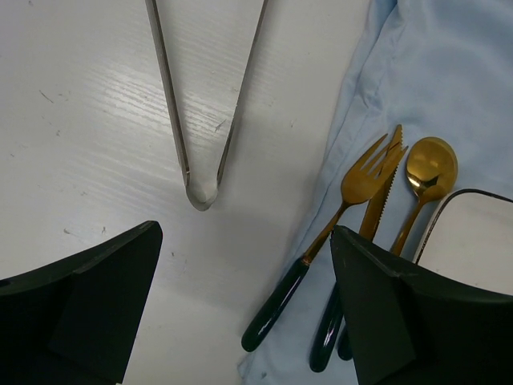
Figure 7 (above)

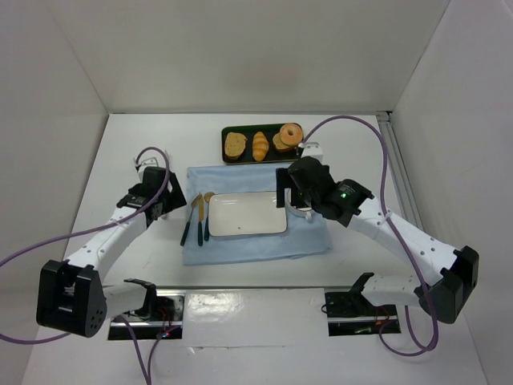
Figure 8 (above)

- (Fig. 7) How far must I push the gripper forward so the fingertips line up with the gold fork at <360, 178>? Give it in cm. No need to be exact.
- 7 cm
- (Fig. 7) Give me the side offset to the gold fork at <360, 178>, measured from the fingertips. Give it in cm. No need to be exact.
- right 8 cm
